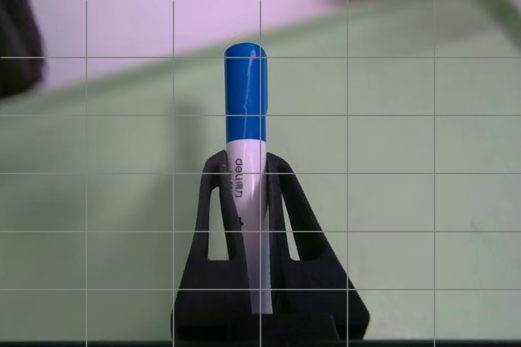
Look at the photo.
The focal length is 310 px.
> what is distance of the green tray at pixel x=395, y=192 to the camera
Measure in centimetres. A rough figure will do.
17 centimetres
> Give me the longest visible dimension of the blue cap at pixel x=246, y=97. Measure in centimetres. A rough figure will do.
4 centimetres
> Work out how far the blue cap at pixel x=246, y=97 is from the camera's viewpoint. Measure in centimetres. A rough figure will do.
12 centimetres
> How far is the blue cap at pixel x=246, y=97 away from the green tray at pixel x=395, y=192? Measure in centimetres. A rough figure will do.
11 centimetres
